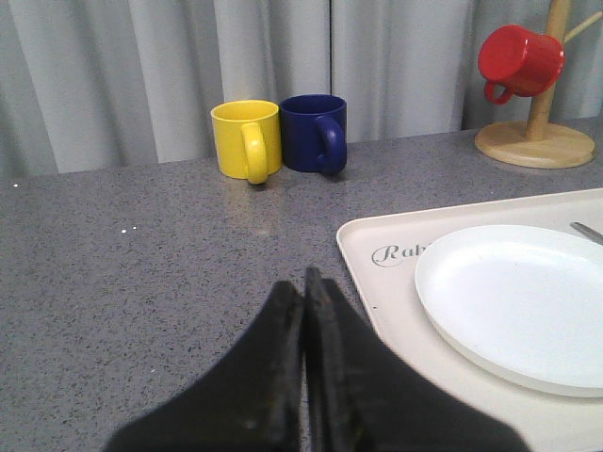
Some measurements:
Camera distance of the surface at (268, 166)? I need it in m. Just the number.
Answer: 0.601
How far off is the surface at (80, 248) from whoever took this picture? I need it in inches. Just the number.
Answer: 18.9
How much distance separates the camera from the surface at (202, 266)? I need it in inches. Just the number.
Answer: 17.3
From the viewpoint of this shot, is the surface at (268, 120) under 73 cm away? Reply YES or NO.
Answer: YES
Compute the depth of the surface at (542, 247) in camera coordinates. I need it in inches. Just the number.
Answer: 16.4
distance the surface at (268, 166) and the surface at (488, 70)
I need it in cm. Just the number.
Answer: 29.1
